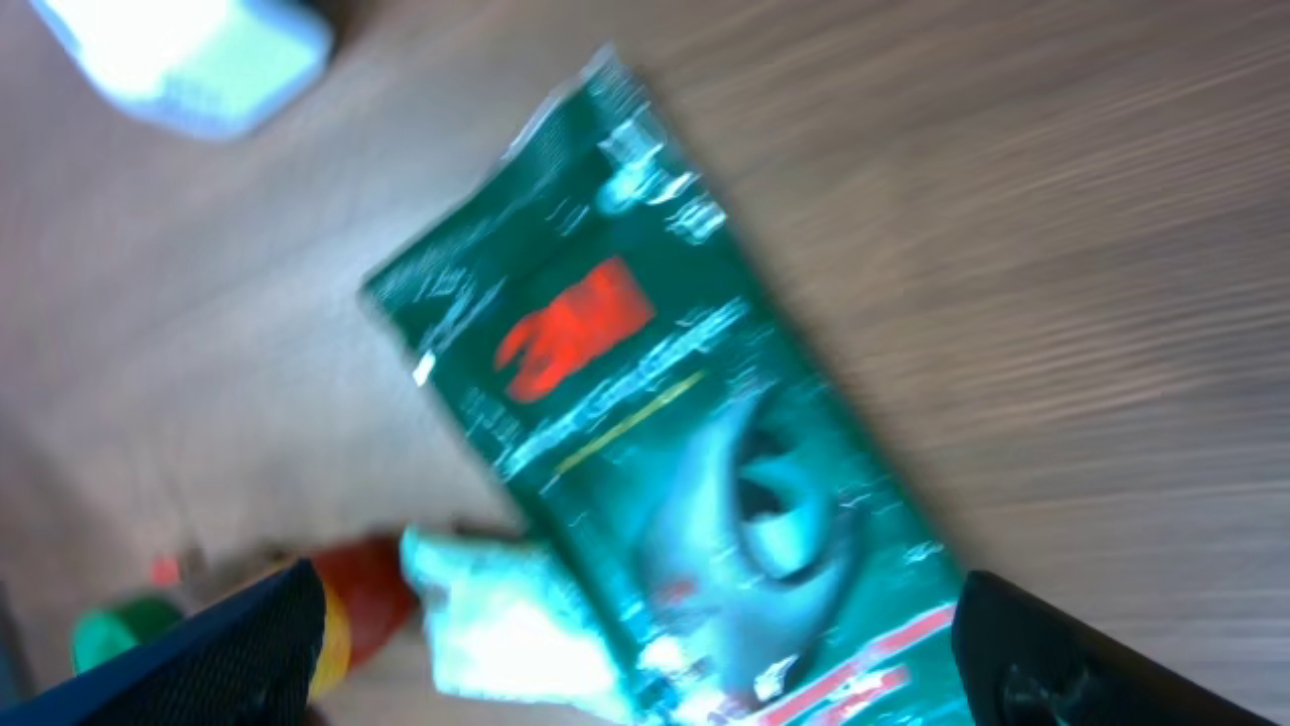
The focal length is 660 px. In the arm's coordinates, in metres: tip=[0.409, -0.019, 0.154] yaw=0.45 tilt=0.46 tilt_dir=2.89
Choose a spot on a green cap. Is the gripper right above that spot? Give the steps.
Green cap: pixel (117, 626)
Where the gripper would land: (790, 405)
Offset right in the picture ≈ -0.300 m
Offset up in the picture ≈ -0.120 m
Picture right, in the arm's axes = (cos(yaw), sin(yaw)) = (cos(0.45), sin(0.45)) = (0.900, 0.435)
Picture up, in the arm's axes = (-sin(yaw), cos(yaw)) = (-0.435, 0.900)
Move = offset right · picture right + offset up · picture up = -0.300 · (0.900, 0.435) + (-0.120) · (-0.435, 0.900) = (-0.218, -0.238) m
Target = tip + move = (0.409, -0.019) + (-0.218, -0.238) = (0.191, -0.257) m
Length of the move = √((-0.218)² + (-0.238)²) = 0.323 m
Lined up (within 0.02 m)? 0.323 ≥ 0.02, so no
